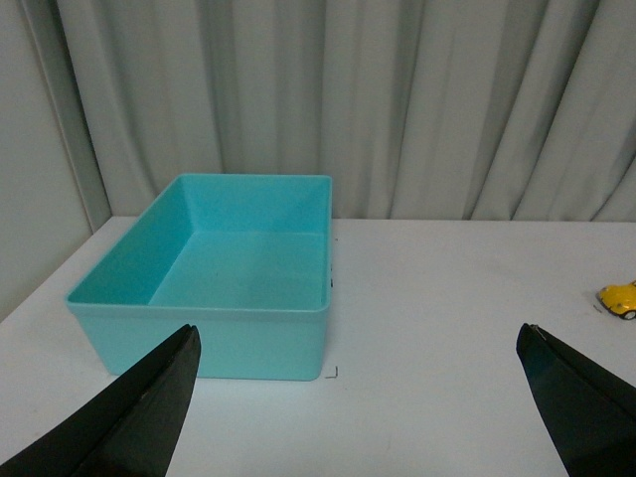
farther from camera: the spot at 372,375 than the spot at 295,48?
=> no
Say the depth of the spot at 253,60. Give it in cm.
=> I'd estimate 54.8 cm.
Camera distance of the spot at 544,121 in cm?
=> Estimated at 60.0 cm.
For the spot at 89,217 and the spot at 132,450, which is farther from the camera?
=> I think the spot at 89,217.
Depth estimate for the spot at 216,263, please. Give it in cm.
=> Depth: 58.4 cm.
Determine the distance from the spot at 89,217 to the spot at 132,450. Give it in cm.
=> ~65.4 cm
